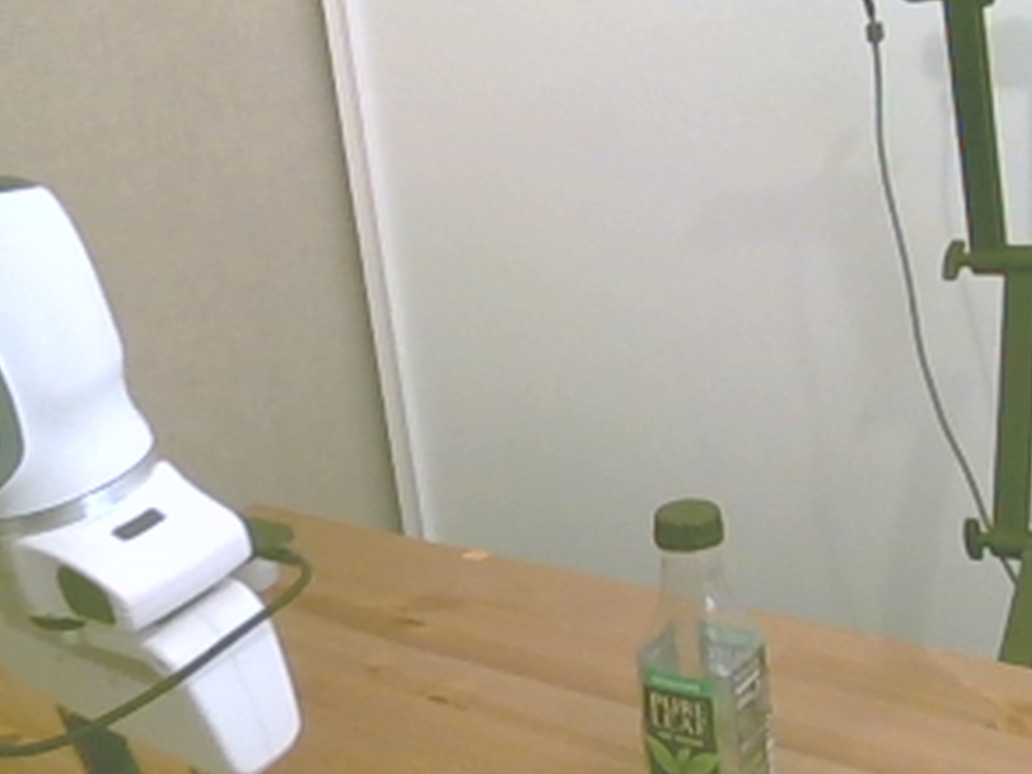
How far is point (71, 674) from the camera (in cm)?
63.6
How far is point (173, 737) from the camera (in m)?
0.588
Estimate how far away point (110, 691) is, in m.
0.614
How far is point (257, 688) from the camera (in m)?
0.563
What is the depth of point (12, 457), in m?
0.527
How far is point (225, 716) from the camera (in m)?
0.552
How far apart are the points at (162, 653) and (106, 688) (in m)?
0.085
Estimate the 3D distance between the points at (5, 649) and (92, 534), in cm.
15.6
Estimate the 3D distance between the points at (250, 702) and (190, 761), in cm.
6.5
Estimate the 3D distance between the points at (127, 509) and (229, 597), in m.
0.057
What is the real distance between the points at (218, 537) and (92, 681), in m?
0.116
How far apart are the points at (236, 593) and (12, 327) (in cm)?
13.9
